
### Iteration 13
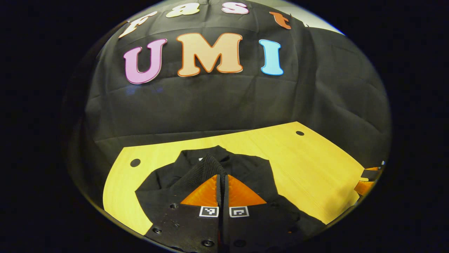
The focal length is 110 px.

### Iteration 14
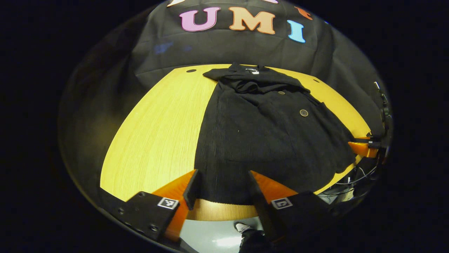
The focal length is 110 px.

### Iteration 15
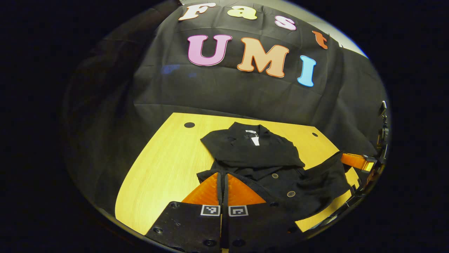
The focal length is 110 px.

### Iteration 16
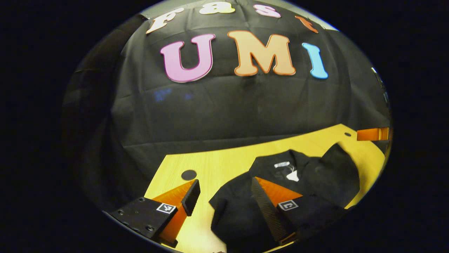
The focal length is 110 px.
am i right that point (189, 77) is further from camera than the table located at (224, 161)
Yes.

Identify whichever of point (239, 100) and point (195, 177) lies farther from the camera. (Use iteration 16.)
point (239, 100)

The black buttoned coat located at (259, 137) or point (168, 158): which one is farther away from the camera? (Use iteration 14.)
black buttoned coat located at (259, 137)

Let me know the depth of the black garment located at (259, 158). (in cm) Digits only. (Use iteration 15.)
33.2

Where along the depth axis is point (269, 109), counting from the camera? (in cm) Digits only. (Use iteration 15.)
77.1

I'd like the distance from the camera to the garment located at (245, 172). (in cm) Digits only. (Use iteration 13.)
30.5

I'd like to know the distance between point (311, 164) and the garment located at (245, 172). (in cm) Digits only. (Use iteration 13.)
26.9

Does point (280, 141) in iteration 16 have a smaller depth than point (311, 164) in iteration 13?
No.

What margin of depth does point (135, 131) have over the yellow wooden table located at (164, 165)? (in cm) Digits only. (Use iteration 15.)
40.5

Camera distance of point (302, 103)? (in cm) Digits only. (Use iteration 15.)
70.9

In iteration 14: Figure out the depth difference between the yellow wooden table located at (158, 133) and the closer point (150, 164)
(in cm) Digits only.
4.7

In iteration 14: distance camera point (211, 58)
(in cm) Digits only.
65.6

